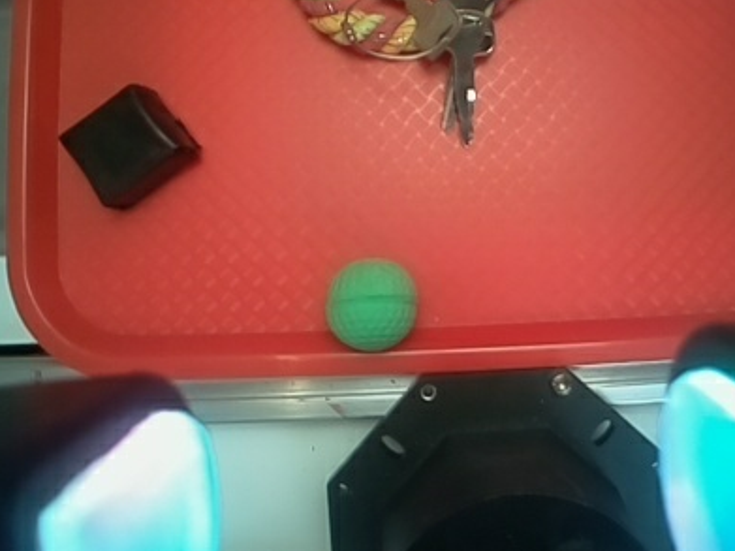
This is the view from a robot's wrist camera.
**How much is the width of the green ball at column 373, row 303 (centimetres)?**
Around 4 cm.

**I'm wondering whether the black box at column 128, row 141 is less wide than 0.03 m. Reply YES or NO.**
NO.

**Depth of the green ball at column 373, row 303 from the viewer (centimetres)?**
Around 26 cm.

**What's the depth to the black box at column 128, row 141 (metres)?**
Around 0.28 m.

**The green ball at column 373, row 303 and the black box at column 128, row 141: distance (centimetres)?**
Around 13 cm.

